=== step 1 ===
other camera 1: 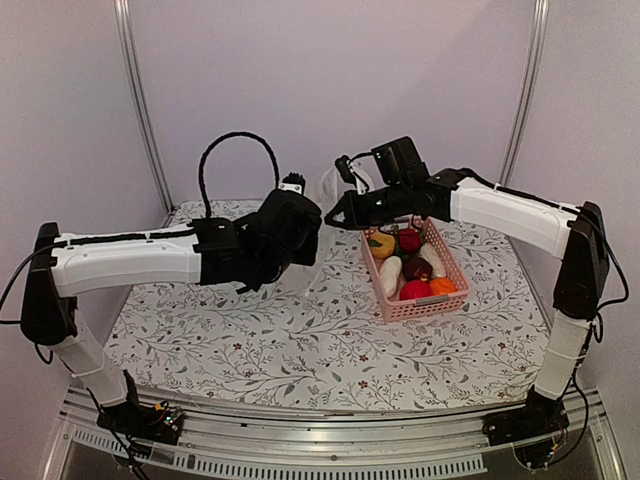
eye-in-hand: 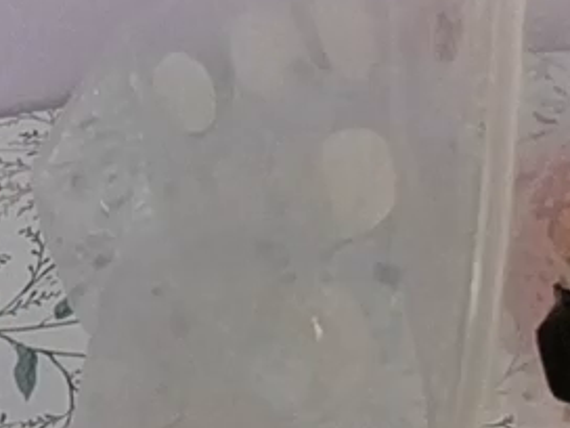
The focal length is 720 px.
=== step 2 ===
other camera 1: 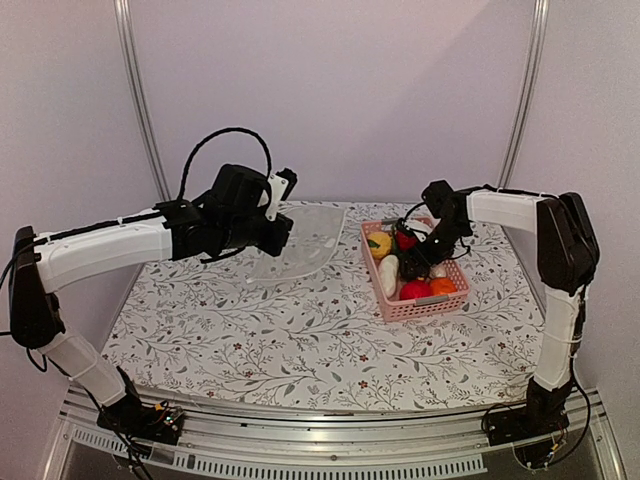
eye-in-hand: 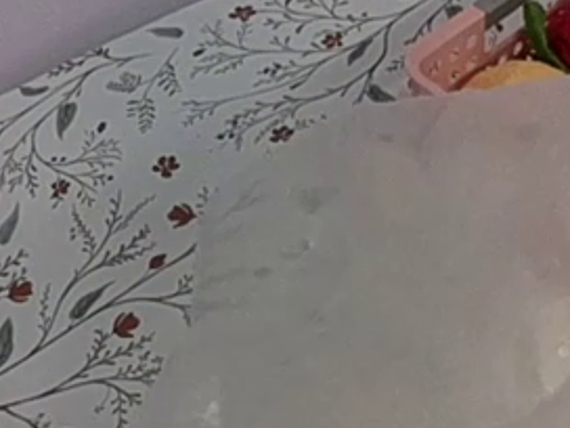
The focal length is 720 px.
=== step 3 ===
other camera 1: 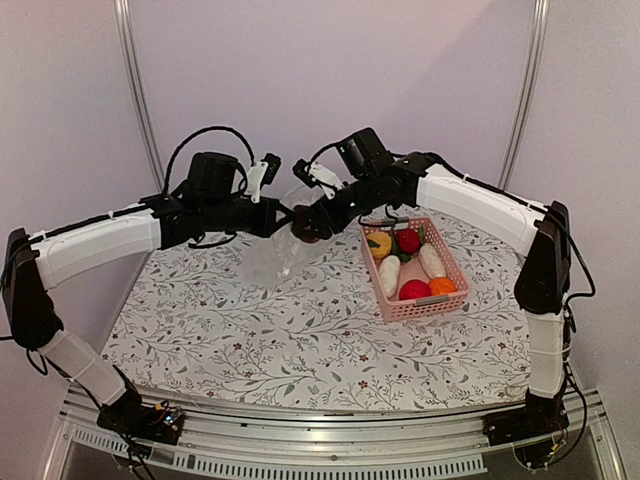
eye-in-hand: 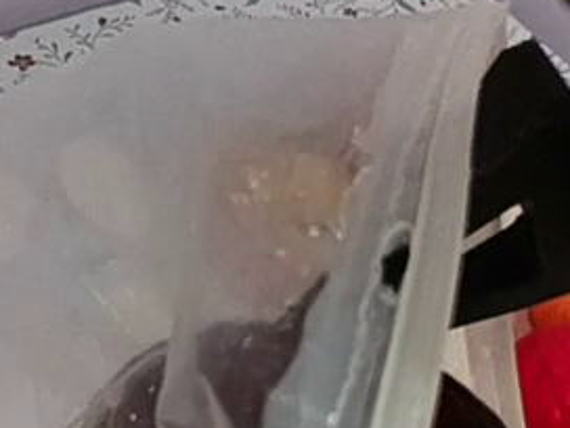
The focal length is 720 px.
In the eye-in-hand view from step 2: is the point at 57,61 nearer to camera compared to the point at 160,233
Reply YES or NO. NO
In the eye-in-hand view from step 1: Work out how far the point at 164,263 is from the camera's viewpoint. about 17.4 inches
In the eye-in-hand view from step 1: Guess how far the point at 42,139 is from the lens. about 21.3 inches
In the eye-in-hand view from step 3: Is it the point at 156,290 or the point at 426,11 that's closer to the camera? the point at 156,290
